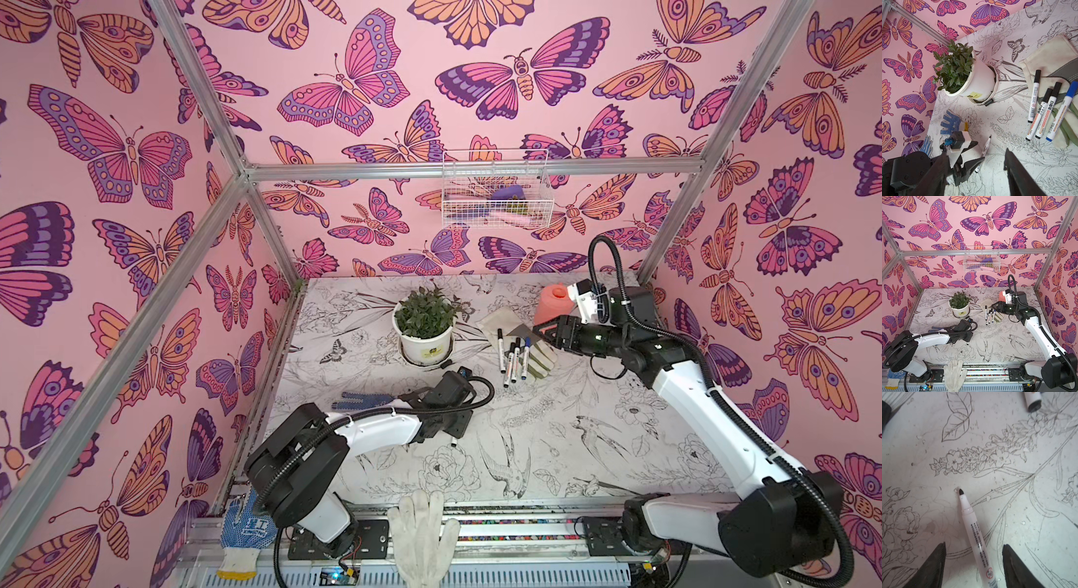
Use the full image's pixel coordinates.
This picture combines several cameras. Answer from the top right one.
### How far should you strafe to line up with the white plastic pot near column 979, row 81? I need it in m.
right by 0.017 m

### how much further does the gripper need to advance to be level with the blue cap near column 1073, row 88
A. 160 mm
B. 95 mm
A

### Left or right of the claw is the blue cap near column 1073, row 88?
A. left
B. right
B

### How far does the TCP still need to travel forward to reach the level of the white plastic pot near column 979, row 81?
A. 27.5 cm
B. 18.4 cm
A

